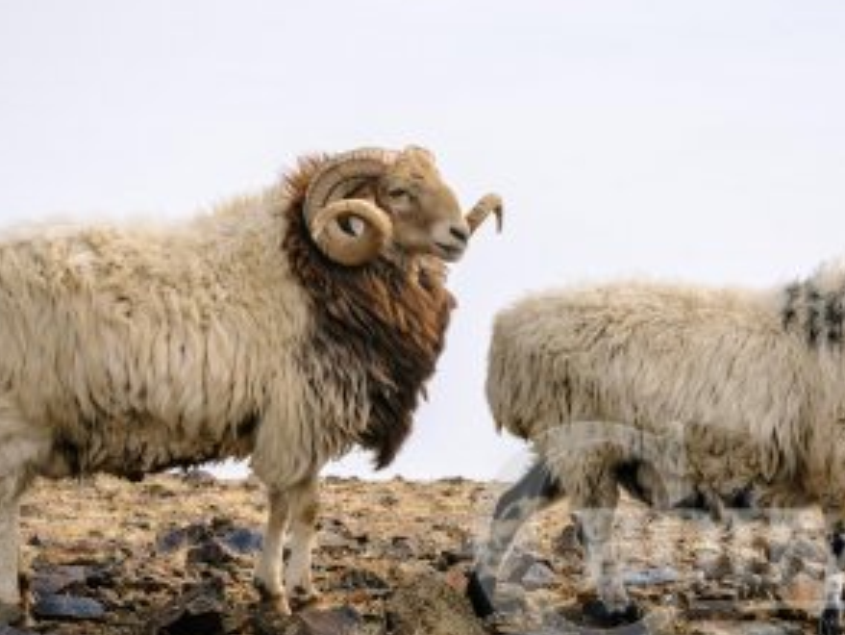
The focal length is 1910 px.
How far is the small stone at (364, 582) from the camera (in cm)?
1403.9
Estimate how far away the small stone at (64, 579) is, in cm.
1319.1
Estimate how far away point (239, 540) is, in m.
15.14
